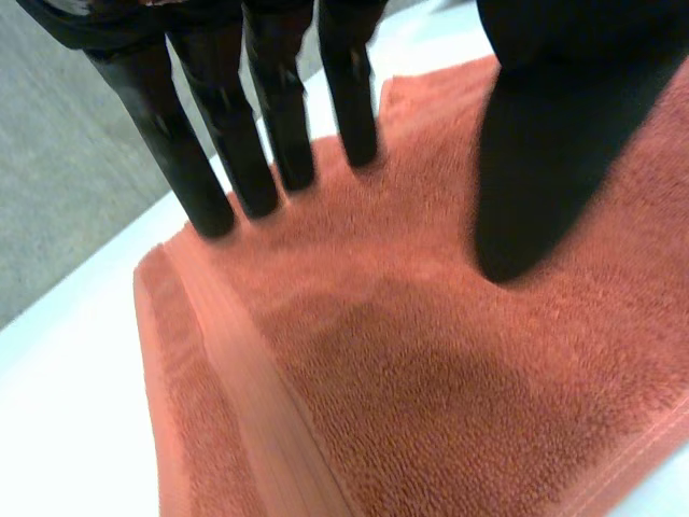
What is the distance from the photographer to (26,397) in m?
0.341

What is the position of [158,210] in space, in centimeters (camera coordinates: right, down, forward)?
(-26.7, -7.4, 60.1)

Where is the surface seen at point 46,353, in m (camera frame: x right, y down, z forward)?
(-0.279, 0.086, 0.392)

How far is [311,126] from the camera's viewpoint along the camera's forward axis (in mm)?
531

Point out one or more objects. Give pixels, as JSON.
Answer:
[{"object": "cloth", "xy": [409, 367]}]

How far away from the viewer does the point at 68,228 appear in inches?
22.56

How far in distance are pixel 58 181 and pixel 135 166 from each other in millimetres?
101

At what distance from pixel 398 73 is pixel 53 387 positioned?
1.591 ft

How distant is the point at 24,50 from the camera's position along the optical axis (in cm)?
52.1

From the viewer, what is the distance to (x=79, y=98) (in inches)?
22.24

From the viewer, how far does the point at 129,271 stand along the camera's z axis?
46.2cm

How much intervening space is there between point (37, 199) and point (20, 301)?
0.438 feet

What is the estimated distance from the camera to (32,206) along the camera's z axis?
21.40 inches

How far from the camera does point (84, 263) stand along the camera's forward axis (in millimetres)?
585

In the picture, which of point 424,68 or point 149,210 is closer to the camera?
point 424,68

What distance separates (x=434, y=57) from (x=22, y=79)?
0.509 metres

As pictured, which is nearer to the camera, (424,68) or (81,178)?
(424,68)
